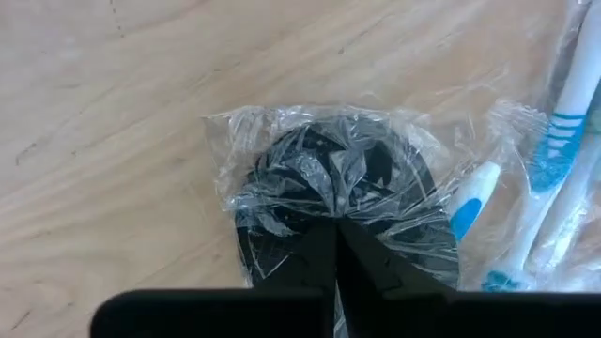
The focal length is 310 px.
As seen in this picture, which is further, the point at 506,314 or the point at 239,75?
the point at 239,75

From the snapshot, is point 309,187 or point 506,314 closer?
point 506,314

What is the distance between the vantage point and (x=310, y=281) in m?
0.062

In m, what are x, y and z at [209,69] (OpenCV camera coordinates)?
(-0.029, -0.033, 0.096)

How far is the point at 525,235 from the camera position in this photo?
0.424 feet

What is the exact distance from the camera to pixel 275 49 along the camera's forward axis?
9.8 centimetres

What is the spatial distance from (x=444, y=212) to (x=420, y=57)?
0.194ft

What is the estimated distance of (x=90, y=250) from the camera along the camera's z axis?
0.102 m

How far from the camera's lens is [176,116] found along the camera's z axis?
0.319ft

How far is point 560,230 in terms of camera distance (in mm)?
133

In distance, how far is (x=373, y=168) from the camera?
0.111 m

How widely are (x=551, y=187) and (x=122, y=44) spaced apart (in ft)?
0.554

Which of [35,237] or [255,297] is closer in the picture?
[255,297]

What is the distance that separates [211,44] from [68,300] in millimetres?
101

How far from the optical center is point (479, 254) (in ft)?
0.428

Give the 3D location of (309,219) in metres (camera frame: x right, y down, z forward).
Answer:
(0.002, 0.016, 0.108)

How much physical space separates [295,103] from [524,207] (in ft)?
0.349

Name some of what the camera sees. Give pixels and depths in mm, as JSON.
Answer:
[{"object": "dark disc", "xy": [340, 196], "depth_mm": 109}, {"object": "toothbrushes", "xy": [554, 161], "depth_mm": 124}]
